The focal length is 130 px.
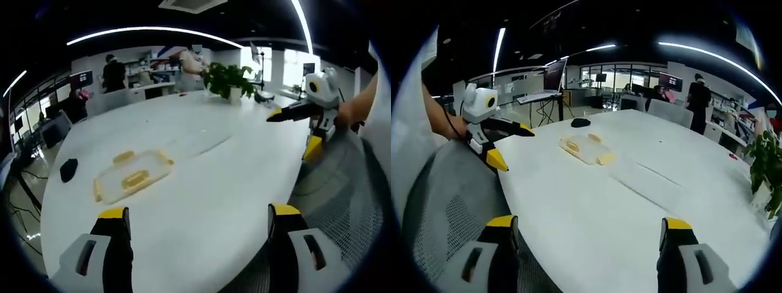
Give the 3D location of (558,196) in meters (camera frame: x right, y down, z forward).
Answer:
(-0.060, 0.086, 0.258)

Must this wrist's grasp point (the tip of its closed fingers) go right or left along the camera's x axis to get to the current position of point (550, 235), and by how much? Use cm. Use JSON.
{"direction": "left", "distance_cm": 7.3}

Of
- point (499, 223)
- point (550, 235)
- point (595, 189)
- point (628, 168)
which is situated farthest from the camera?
point (628, 168)

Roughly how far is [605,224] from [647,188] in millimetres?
142

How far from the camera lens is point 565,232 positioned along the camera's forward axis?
18.8 centimetres

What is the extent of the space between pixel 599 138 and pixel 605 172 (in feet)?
0.507

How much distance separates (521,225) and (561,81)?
30.68 inches

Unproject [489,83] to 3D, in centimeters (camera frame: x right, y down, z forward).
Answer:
(-440.8, -322.2, 382.5)

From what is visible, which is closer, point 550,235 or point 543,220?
point 550,235

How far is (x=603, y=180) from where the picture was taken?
302 millimetres

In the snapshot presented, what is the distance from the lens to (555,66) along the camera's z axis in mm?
767

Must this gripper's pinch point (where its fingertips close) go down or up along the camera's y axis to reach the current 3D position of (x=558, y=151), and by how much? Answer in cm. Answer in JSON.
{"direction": "up", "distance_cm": 6.8}

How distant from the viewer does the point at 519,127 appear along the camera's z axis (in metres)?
0.274

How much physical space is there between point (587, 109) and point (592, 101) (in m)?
0.689

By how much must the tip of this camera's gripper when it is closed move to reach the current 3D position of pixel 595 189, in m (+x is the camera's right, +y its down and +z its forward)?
(0.008, 0.020, 0.151)

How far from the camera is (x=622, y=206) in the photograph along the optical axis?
9.32 inches

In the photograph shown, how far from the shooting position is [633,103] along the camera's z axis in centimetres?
349.8

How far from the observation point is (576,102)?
4.752 m

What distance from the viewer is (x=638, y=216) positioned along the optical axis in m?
0.213

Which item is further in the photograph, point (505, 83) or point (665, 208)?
point (505, 83)

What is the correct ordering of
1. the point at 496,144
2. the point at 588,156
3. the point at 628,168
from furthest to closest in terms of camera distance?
the point at 496,144 > the point at 588,156 > the point at 628,168

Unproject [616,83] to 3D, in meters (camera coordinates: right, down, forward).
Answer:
(1.232, -3.004, 4.691)

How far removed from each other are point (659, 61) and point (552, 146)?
5.179 meters

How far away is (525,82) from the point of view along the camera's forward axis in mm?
4401

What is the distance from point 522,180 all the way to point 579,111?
4147 millimetres

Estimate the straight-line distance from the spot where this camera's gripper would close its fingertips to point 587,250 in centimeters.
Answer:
9.9
